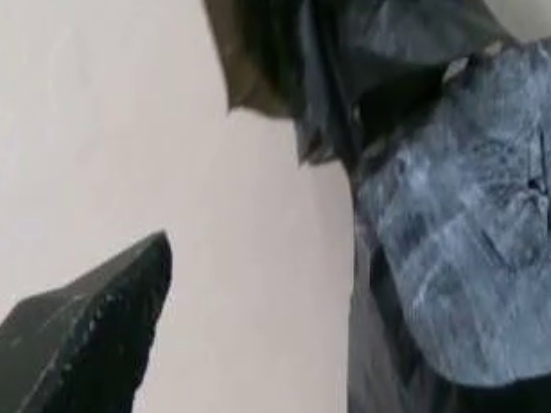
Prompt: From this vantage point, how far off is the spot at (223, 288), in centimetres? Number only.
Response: 25.7

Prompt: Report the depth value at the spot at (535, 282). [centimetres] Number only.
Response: 13.0

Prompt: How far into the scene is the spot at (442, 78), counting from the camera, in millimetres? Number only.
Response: 152

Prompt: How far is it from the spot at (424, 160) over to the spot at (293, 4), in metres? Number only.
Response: 0.049

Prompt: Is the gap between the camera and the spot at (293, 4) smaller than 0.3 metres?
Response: yep

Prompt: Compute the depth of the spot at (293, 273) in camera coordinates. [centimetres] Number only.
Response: 23.8

